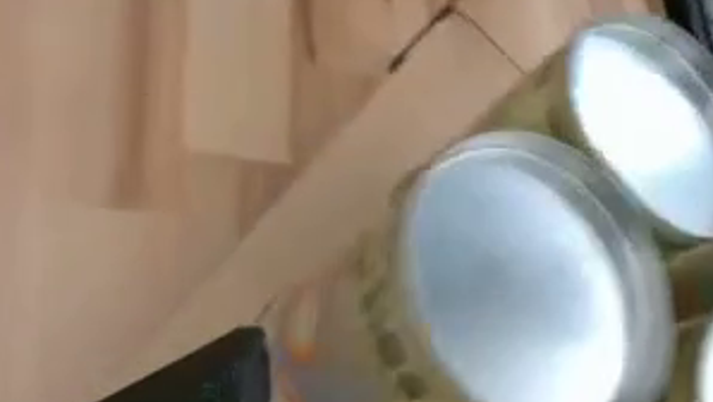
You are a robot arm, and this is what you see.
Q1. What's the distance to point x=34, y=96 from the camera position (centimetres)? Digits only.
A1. 27.5

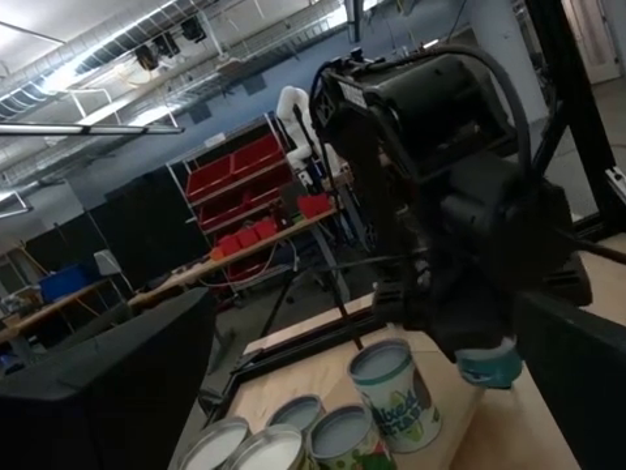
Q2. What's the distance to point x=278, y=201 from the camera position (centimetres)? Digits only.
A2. 346.2

